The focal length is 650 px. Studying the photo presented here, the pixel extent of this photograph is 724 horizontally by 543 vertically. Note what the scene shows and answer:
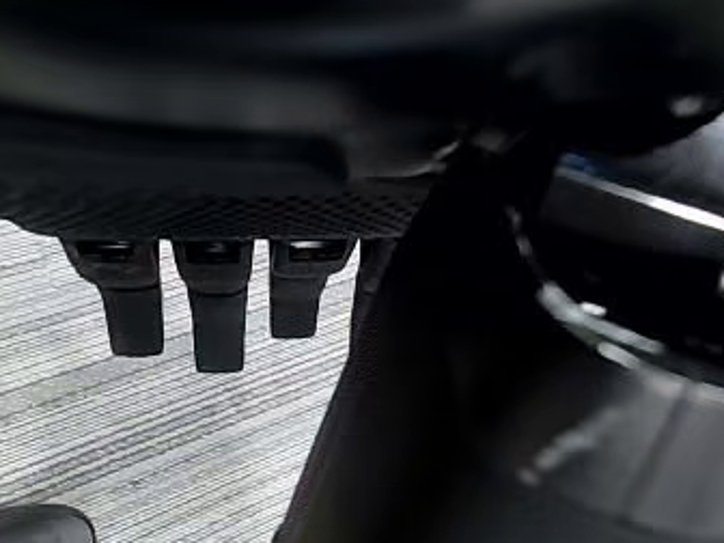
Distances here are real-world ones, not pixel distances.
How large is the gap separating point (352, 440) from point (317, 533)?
0.011 meters

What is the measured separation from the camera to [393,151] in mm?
65

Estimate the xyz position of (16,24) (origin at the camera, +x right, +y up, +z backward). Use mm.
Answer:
(-28, 20, -50)

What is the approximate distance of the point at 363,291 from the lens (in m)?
0.119

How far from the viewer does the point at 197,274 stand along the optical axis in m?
0.143

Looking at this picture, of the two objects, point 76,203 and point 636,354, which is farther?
point 76,203

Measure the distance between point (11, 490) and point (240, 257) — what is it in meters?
0.509

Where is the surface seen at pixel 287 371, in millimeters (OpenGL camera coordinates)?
(-76, -102, -658)

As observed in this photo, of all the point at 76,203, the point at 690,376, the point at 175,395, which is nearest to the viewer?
the point at 690,376

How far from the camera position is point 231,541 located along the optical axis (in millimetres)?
600

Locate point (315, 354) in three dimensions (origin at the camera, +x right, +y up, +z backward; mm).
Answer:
(-49, -86, -674)

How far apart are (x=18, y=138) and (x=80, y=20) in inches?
0.63

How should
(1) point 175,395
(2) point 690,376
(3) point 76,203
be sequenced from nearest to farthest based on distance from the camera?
1. (2) point 690,376
2. (3) point 76,203
3. (1) point 175,395

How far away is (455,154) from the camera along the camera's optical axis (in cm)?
6.5

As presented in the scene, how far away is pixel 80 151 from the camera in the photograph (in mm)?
63

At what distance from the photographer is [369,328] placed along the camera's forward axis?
0.239 feet

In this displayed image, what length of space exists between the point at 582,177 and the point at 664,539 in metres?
0.030

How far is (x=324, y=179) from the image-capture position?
0.228ft

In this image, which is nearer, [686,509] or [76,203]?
[686,509]

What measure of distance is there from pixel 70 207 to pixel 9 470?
0.545 m

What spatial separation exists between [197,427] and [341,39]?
598 millimetres

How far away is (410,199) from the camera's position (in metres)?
0.078
